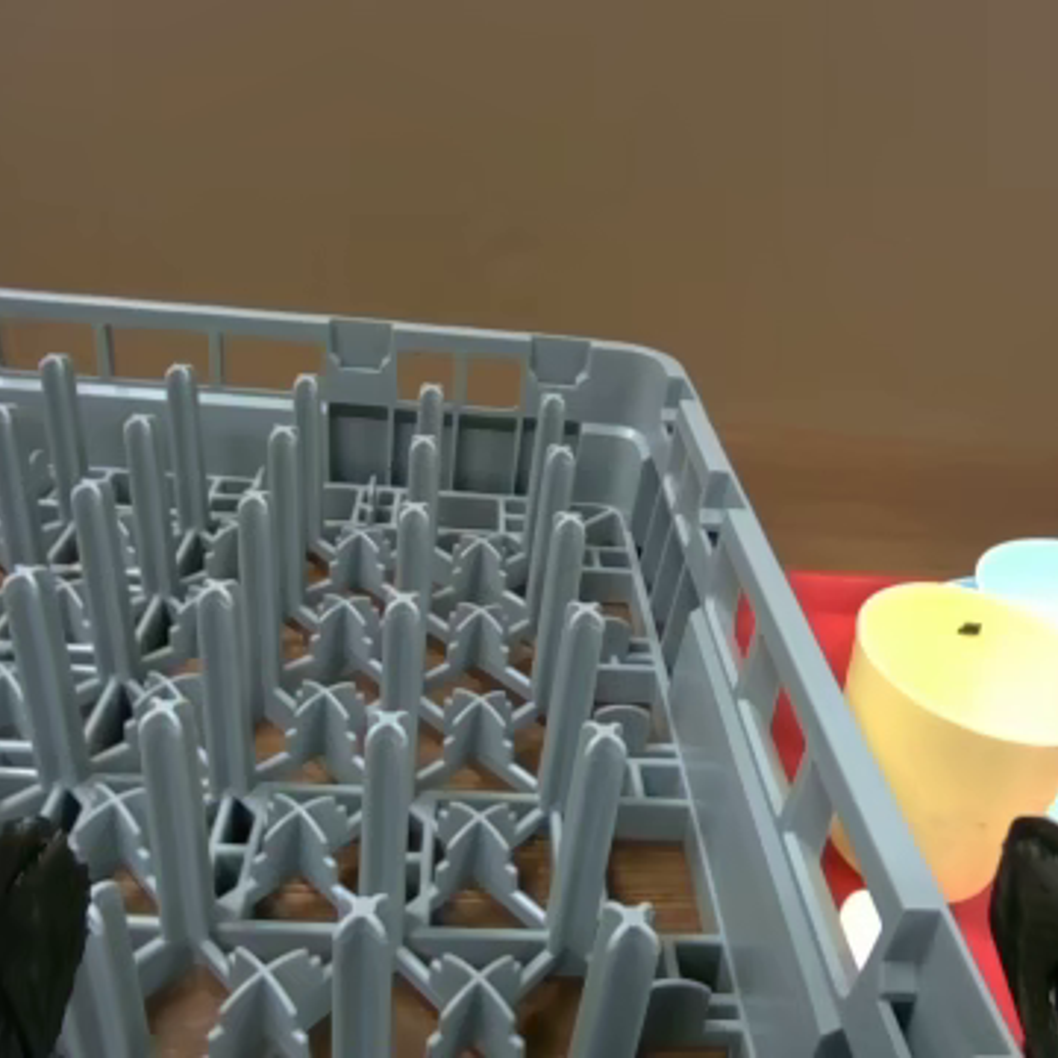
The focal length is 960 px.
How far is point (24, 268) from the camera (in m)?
0.563
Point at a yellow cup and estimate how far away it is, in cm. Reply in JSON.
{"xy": [980, 692], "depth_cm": 31.3}
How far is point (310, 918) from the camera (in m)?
0.271
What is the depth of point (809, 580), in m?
0.445
